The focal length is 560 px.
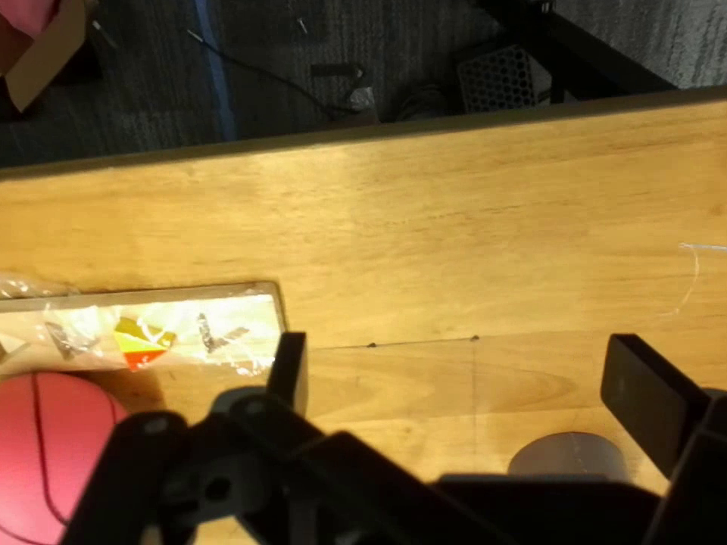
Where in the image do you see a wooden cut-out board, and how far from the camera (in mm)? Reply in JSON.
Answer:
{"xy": [107, 318], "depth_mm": 345}

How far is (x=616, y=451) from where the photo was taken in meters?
0.42

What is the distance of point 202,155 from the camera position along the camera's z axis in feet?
1.00

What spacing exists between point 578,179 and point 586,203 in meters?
0.02

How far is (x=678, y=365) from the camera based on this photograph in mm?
380

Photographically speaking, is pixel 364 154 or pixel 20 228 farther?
pixel 20 228

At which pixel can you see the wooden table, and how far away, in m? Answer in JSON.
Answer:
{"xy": [433, 212], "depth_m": 0.316}

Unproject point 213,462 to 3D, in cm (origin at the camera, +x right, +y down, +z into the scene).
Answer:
(-3.0, 3.8, 11.0)

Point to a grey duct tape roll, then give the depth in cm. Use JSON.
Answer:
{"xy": [566, 452], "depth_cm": 41.2}

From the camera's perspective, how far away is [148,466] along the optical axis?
0.09m

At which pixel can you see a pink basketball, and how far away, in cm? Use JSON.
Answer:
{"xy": [13, 457], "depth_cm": 31.3}

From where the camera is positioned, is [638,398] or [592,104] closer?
[638,398]

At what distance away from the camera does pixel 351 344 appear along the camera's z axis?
37.5 cm

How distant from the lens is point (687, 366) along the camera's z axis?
38.0cm

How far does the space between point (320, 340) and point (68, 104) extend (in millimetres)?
1084

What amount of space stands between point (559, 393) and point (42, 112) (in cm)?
122.6

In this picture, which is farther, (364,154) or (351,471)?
(364,154)

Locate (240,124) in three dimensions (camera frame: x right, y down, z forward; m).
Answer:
(-0.266, -0.320, 1.197)

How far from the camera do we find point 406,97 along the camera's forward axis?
1161mm

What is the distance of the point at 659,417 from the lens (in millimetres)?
133

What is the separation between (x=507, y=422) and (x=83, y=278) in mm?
311
